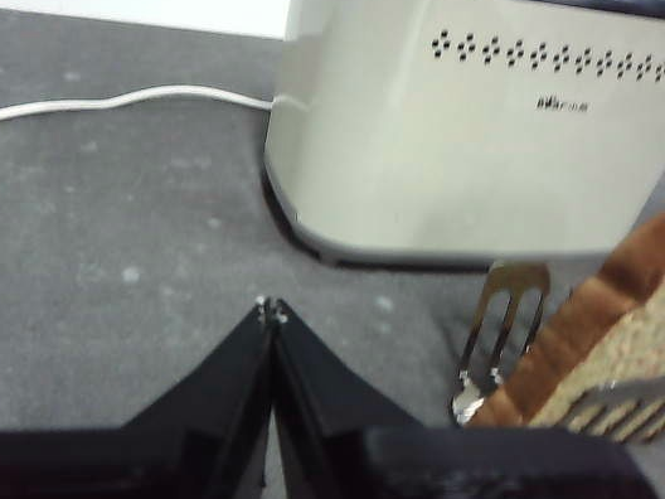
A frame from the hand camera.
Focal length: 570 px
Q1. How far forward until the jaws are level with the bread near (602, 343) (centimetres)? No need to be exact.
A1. 4cm.

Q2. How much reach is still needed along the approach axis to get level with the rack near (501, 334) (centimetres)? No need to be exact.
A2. 14cm.

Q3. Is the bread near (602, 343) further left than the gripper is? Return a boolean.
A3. False

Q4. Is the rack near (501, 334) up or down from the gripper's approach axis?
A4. Down.

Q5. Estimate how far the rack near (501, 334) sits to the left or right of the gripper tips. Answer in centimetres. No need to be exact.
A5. 12cm right.

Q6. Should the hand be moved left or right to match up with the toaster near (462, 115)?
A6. Right.

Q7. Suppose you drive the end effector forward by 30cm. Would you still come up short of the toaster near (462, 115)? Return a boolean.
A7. False

